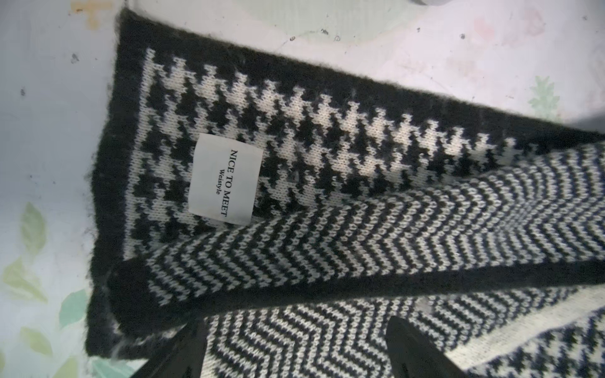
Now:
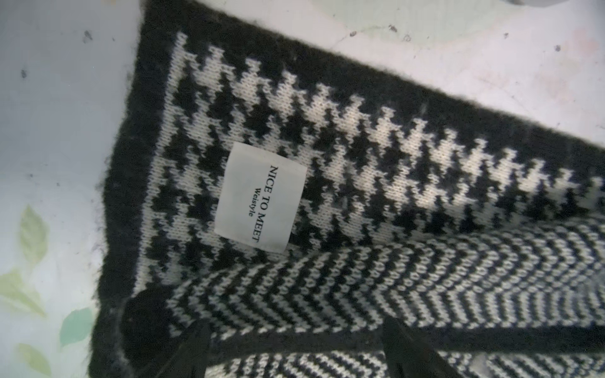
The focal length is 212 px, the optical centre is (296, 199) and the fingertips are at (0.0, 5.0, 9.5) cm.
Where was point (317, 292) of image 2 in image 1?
[271, 245]
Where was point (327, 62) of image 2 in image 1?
[271, 62]
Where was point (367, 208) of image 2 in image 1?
[317, 180]
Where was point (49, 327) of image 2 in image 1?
[50, 310]
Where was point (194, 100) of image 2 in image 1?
[164, 102]
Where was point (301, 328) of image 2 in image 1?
[264, 283]
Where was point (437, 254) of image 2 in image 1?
[370, 207]
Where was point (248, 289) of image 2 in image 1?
[213, 246]
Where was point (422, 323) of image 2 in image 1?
[369, 272]
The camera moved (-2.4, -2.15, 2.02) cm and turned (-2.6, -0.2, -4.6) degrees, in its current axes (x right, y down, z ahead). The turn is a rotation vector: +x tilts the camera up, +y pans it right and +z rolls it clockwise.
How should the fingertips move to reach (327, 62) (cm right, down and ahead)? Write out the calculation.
Match in image 1: (271, 62)
Lens distortion: small
Without the rotation = (271, 62) rotated by (2.6, 0.2, 4.6) degrees = (283, 46)
Shift in x = 283 − 327 = -44 px
Pixels from centre = 283 − 296 = -13 px
Depth = (focal length × move right − pixels from centre × move ahead) ÷ shift = (212 × (-2.4) − (-13) × 2.02) ÷ (-44) = (-508.8 − (-26.26)) ÷ (-44) = -482.54 ÷ (-44) = 11.0 cm
Right of the camera ≈ 1.6 cm
Down from the camera ≈ -6.7 cm
From the fingertips = (right, down, depth) − fingertips = (1.6, -6.7, 11.0) − (0.0, 5.0, 9.5) = (1.6, -11.7, 1.5) cm
Would closing now pinch that exact spot? no
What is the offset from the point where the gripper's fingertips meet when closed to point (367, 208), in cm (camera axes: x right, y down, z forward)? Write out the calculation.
Match in image 1: (317, 180)
Lens distortion: small
Without the rotation = (317, 180) rotated by (2.6, 0.2, 4.6) degrees = (320, 172)
Shift in x = 320 − 367 = -47 px
Pixels from centre = 320 − 296 = 24 px
Depth = (focal length × move right − pixels from centre × move ahead) ÷ shift = (212 × (-2.4) − 24 × 2.02) ÷ (-47) = (-508.8 − 48.48) ÷ (-47) = -557.28 ÷ (-47) = 11.9 cm
Right of the camera = (x − centre x) × depth ÷ focal length = (367 − 296) × 11.9 ÷ 212 = 4.0 cm
Down from the camera = (y − centre y) × depth ÷ focal length = (208 − 199) × 11.9 ÷ 212 = 0.5 cm
From the fingertips = (right, down, depth) − fingertips = (4.0, 0.5, 11.9) − (0.0, 5.0, 9.5) = (4.0, -4.5, 2.4) cm
Would closing now pinch that exact spot? no
